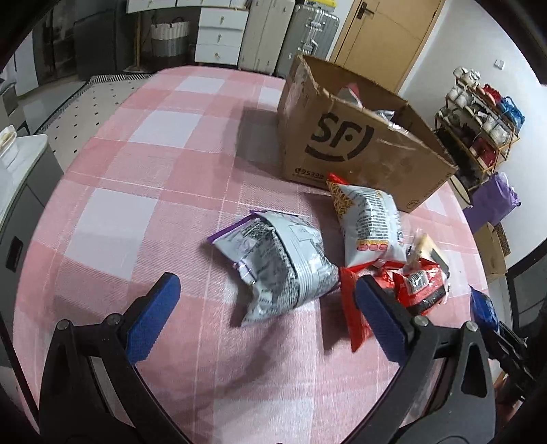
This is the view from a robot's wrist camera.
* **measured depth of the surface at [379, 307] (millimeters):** 81
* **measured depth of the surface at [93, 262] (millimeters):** 139
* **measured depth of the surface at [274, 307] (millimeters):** 139
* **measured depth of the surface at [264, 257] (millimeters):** 155
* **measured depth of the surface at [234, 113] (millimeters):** 304
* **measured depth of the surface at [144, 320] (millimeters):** 69
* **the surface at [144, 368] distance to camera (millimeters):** 110
